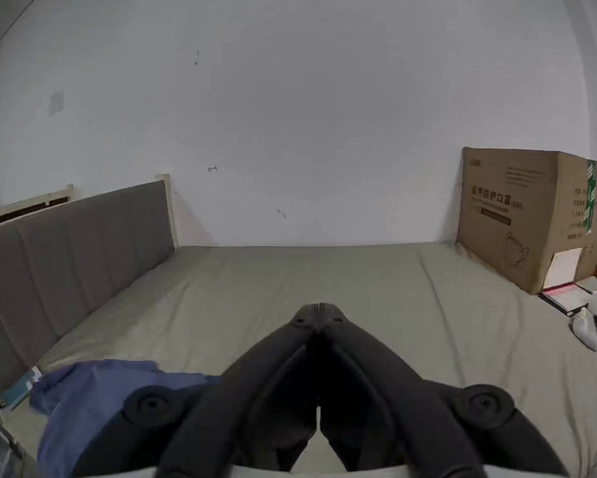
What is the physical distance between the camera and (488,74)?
2.621 feet

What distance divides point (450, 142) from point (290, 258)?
957mm

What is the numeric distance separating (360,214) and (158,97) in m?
1.209

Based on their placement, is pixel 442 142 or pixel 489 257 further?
pixel 442 142

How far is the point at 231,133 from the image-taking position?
1.030 m

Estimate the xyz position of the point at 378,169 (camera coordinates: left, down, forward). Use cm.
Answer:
(-36.8, -31.5, 104.3)

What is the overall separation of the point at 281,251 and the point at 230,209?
0.324m

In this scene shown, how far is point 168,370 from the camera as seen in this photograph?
0.458m

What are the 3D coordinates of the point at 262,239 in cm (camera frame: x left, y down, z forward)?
(17.6, 0.3, 119.4)

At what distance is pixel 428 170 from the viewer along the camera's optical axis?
1025 mm

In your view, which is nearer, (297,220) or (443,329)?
(443,329)

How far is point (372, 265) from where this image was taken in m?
0.936

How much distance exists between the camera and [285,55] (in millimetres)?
886

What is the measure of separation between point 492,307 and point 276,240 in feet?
3.130

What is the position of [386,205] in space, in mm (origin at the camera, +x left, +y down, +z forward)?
(-419, -154, 1096)

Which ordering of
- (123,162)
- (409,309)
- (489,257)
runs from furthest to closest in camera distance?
(123,162), (489,257), (409,309)

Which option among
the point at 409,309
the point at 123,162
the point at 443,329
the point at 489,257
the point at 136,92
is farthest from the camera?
the point at 123,162

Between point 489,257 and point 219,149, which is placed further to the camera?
point 219,149

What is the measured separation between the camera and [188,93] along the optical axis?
97.2 centimetres

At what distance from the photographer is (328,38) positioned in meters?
0.842

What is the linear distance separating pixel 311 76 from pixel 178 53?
2.367ft

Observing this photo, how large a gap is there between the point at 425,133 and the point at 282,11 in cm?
92.4

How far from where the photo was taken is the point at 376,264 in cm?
94.3
